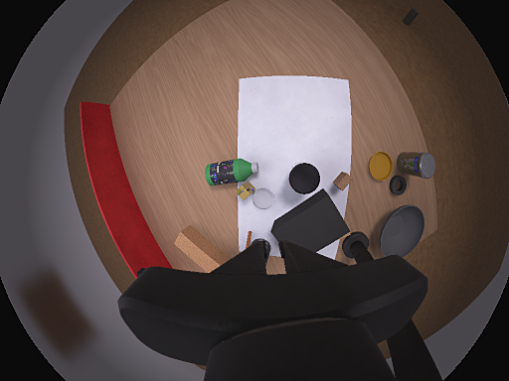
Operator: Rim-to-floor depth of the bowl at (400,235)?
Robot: 6.1 cm
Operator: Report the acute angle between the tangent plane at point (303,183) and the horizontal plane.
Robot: 0°
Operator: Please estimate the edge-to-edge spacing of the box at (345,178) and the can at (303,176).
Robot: 5.8 cm
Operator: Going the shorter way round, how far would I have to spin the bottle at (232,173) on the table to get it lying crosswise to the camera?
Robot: 9°
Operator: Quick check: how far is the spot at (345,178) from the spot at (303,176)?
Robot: 13.2 cm
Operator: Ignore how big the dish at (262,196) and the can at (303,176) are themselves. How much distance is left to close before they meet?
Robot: 6.7 cm
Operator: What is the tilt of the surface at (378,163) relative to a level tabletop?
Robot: 1°
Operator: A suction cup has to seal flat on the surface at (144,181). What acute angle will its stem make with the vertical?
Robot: 0°
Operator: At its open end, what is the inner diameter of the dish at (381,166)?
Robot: 8.0 cm
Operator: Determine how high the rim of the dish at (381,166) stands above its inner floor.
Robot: 1.1 cm
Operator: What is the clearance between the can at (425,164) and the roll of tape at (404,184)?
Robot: 1.1 cm
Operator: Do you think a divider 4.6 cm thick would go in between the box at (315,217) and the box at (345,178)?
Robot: no
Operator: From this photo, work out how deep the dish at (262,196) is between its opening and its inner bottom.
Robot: 0.8 cm
